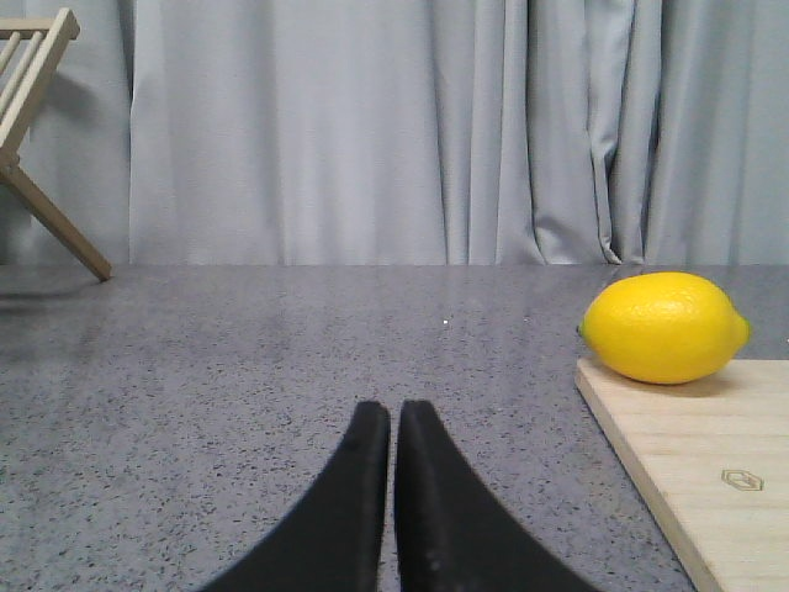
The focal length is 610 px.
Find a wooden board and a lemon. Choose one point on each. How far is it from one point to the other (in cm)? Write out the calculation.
Wooden board: at (703, 444), depth: about 30.3 cm
Lemon: at (663, 327), depth: about 33.7 cm
Gap across the image: about 5.5 cm
Depth gap = 33.7 - 30.3 = 3.4 cm
Distance = sqrt(gap across the image^2 + depth gap^2) = sqrt(5.5^2 + 3.4^2) = 6.5 cm
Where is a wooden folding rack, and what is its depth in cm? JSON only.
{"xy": [47, 36], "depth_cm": 56.5}
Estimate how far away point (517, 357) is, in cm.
45.4
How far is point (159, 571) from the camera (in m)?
0.25
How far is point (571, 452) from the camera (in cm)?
32.9
